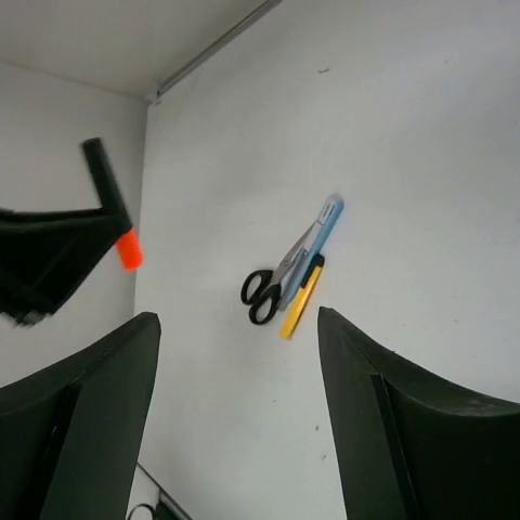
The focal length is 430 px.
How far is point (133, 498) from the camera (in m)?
0.778
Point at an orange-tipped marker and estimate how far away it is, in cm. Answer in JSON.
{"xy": [127, 244], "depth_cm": 34.0}
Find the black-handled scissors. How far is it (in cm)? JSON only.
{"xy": [269, 291], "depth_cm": 49.0}
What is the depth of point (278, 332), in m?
0.483
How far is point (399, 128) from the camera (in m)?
0.369
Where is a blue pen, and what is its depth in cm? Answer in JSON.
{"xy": [329, 213], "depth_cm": 42.3}
